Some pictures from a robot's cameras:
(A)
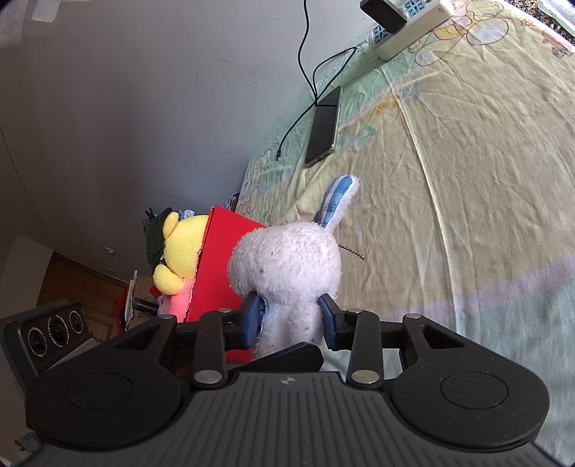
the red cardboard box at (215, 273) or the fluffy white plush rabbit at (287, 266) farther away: The red cardboard box.
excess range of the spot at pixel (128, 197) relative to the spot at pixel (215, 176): 5.8 in.
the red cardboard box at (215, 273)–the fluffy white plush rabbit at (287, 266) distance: 7.9 in.
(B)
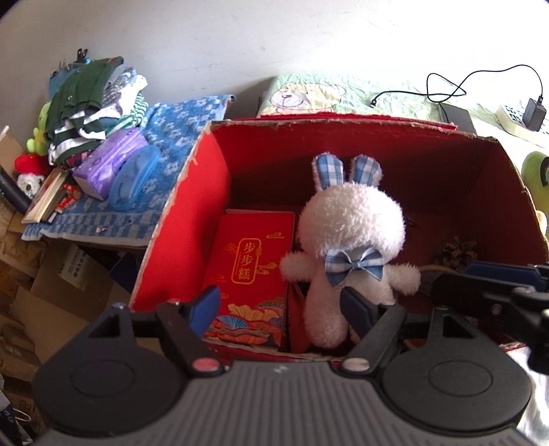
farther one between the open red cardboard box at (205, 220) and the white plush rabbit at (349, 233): The open red cardboard box.
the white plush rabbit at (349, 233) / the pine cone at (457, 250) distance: 5.6 in.
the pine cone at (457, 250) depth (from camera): 8.3 in.
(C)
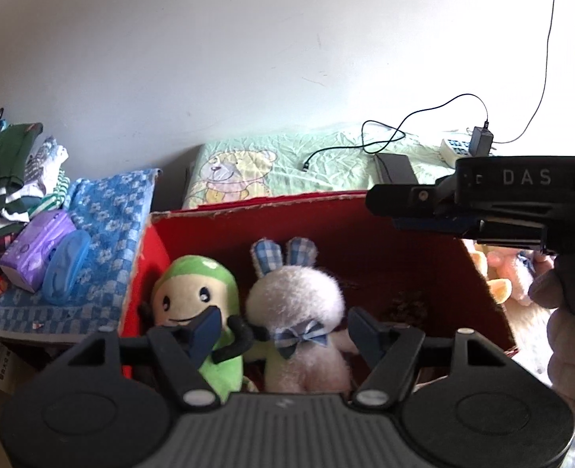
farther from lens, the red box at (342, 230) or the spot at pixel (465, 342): The red box at (342, 230).
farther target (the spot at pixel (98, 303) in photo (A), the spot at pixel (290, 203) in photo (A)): The spot at pixel (98, 303) in photo (A).
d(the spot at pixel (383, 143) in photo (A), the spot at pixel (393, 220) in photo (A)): 4.3 in.
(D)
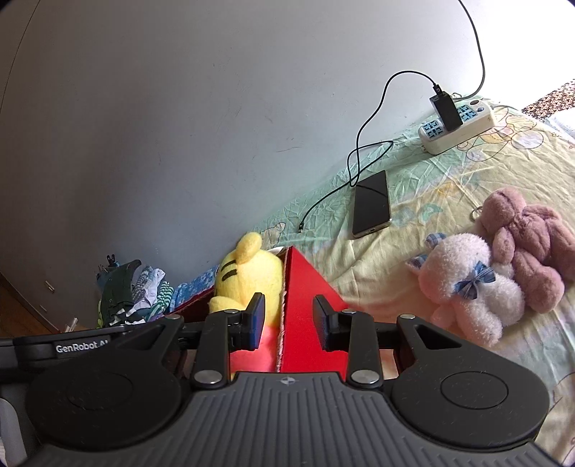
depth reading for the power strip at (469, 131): 15.3 in.
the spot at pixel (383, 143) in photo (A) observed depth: 11.8 in.
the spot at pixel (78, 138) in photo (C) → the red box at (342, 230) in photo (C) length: 27.3 in.
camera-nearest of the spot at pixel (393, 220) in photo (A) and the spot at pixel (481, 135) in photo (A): The spot at pixel (481, 135) in photo (A).
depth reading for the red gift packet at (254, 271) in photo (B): 8.8 in.
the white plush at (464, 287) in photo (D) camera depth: 8.1 in.
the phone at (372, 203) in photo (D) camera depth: 18.3 in.
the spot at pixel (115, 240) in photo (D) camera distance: 35.0 in.
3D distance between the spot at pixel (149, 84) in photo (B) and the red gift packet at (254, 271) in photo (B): 27.5 in.
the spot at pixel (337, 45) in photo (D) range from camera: 19.4 in.
